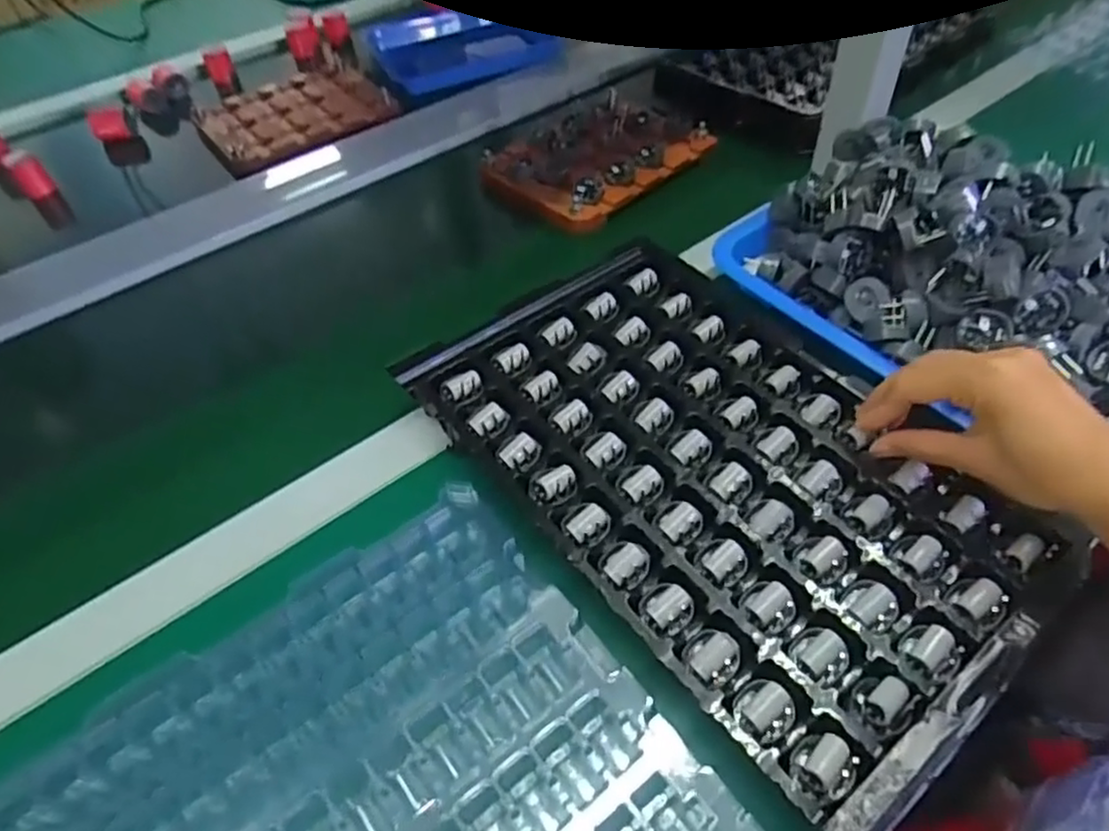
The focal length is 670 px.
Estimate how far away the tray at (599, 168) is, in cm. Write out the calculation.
Edge pixels: (480, 174), (717, 140)
Physical size ≈ 22.7 cm
Apparent size = √((717 - 480)² + (174 - 140)²) = 239 px
Depth = focal length × physical size / apparent size = 670 × 22.7 / 239 = 63.6 cm
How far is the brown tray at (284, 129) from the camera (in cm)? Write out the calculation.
Edge pixels: (209, 149), (376, 84)
Physical size ≈ 19.8 cm
Apparent size = √((376 - 209)² + (149 - 84)²) = 179 px
Depth = focal length × physical size / apparent size = 670 × 19.8 / 179 = 74.1 cm
